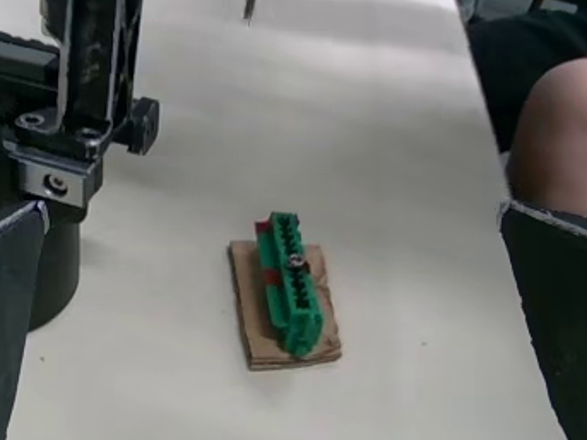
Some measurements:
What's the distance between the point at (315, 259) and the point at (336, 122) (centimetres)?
about 10.0 centimetres
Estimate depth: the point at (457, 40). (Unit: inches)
about 15.9 inches
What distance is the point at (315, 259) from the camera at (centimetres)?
about 22.3 centimetres
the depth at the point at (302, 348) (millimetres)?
about 188 millimetres
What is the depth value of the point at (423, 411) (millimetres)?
about 186 millimetres
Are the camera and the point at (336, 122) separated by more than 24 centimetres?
yes
